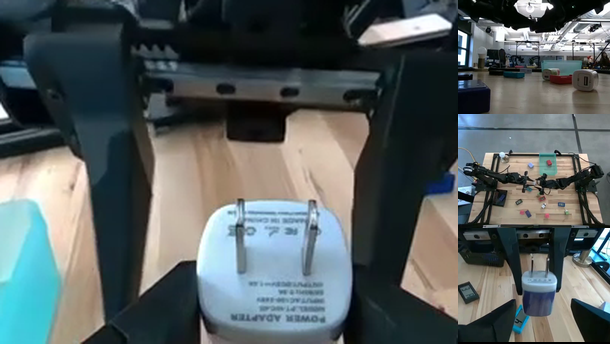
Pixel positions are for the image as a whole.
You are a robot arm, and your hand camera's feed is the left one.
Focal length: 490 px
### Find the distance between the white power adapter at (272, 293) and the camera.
About 90mm

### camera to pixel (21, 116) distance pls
About 173mm

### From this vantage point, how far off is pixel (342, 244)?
About 97mm

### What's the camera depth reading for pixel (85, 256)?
About 407mm

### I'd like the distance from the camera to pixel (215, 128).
About 555mm

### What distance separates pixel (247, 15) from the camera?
About 144mm

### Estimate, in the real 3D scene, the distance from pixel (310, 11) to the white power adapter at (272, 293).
About 92mm

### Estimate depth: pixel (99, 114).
About 135mm

